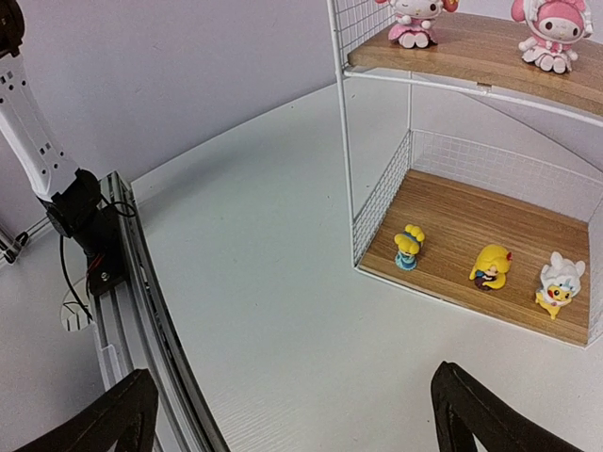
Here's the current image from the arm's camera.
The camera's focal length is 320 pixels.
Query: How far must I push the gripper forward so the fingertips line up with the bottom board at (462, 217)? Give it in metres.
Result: about 0.287 m
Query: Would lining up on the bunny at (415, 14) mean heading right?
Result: yes
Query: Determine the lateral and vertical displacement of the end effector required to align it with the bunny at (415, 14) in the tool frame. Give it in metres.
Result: 0.084 m right / 0.138 m up
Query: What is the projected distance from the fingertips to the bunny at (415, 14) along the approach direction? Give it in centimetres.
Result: about 15.9 cm
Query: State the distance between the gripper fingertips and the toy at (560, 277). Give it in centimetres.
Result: about 29.1 cm
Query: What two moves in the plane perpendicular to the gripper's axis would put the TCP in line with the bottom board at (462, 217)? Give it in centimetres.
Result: 22.2 cm right / 7.2 cm down
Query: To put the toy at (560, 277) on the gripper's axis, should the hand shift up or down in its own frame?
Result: down
